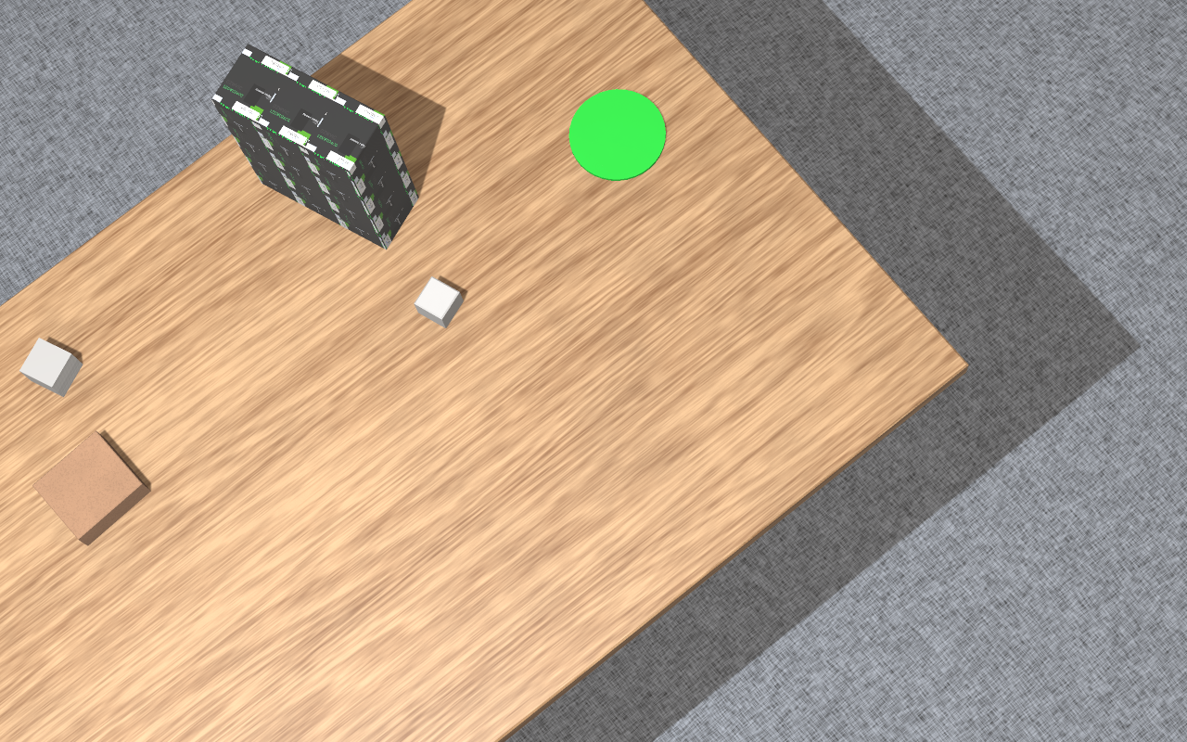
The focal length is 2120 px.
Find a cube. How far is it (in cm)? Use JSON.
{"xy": [439, 302], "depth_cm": 204.4}
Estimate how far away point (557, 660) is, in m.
1.974
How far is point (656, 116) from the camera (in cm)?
211.2
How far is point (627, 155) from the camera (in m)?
2.103
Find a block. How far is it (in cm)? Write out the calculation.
Pixel: (51, 367)
Edges: (28, 354), (73, 379)
Span in pixels = sqrt((73 - 28)^2 + (379 - 354)^2) = 51 px
Actual span ≈ 4.8 cm
Distance from the camera = focal length * actual span / span in pixels = 2120 * 4.8 / 51 = 199.5 cm
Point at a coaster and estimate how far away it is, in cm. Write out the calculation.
Pixel: (617, 134)
Edges: (569, 134), (665, 134)
Span in pixels = 665 - 569 = 96 px
Actual span ≈ 9.5 cm
Distance from the camera = focal length * actual span / span in pixels = 2120 * 9.5 / 96 = 209.8 cm
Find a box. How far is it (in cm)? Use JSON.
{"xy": [317, 146], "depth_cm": 190.1}
